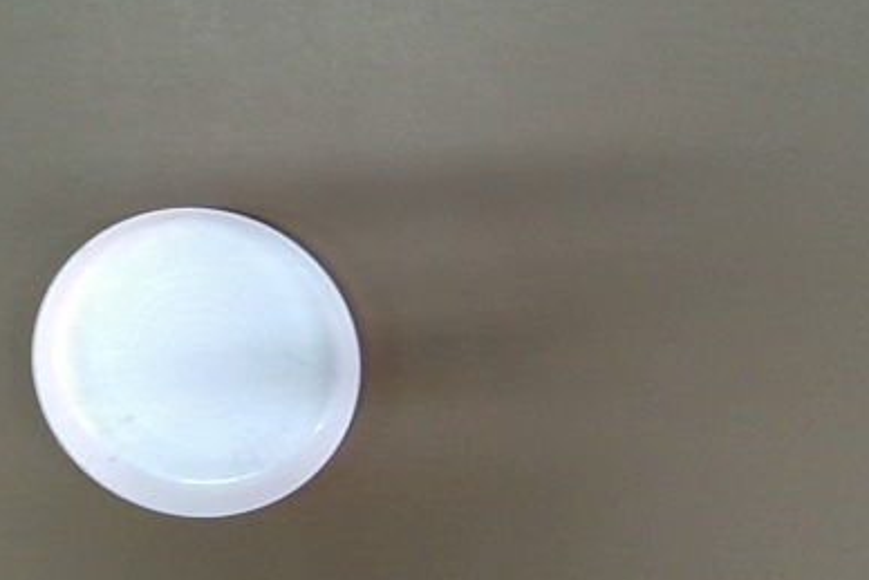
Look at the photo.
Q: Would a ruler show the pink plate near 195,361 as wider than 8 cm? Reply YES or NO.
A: YES.
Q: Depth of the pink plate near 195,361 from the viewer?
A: Judging by eye, the pink plate near 195,361 is 51 cm from the camera.
